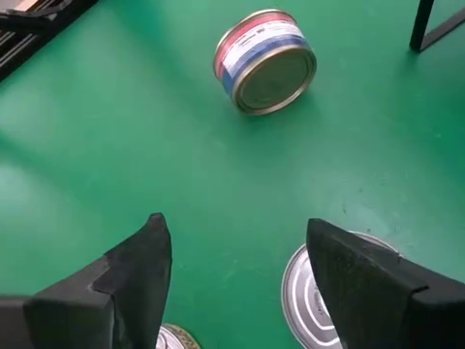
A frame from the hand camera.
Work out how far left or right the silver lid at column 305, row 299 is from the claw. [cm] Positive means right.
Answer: 5.1
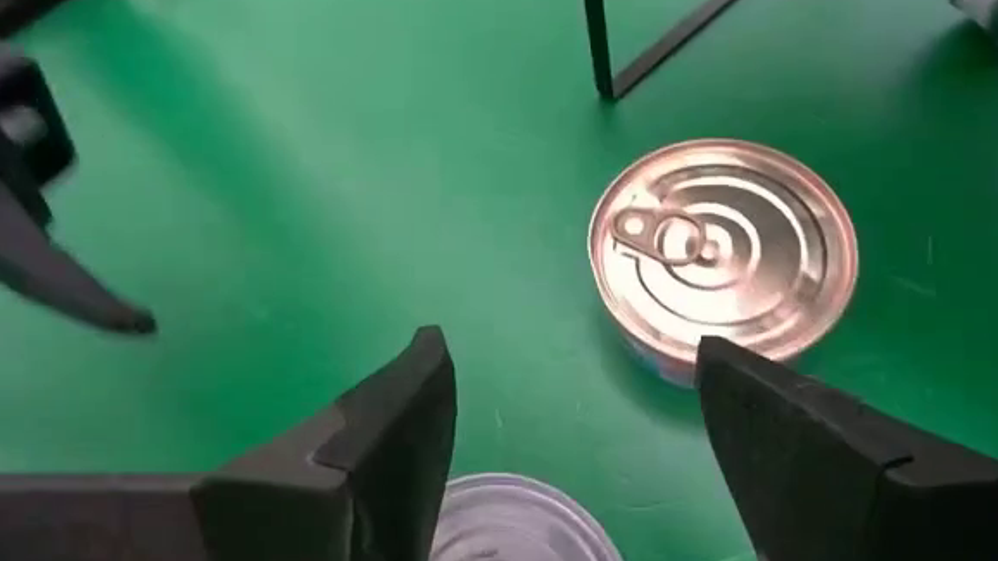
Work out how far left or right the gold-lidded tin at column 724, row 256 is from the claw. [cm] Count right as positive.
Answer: 5.3
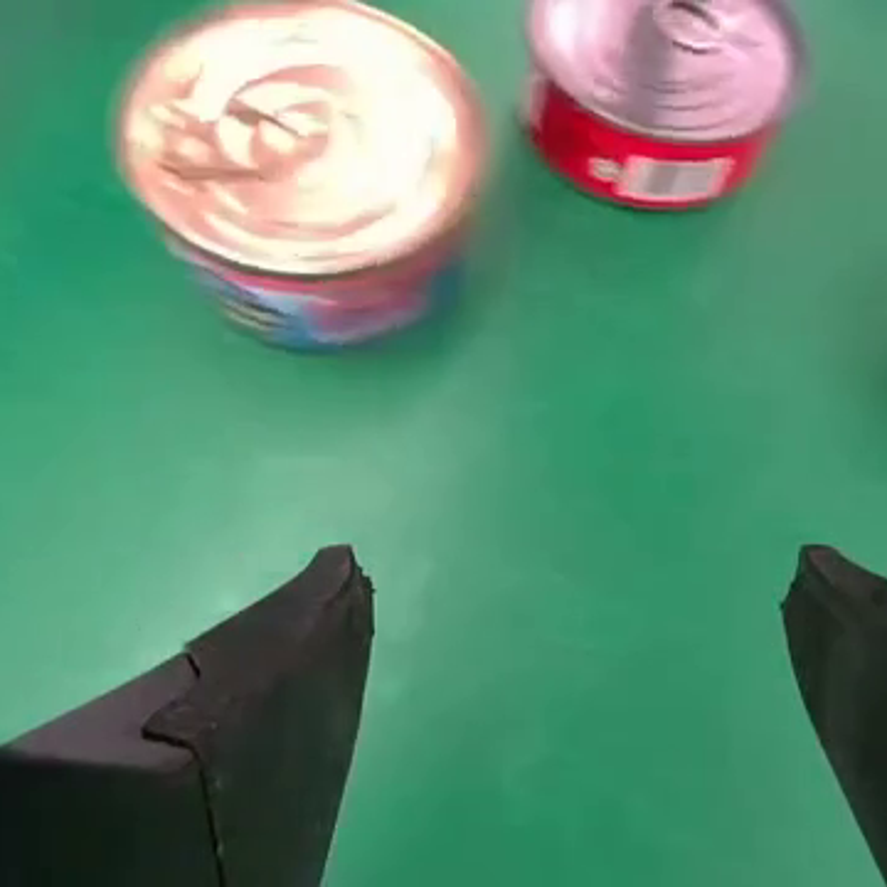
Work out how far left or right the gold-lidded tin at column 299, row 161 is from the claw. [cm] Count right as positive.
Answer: -5.9
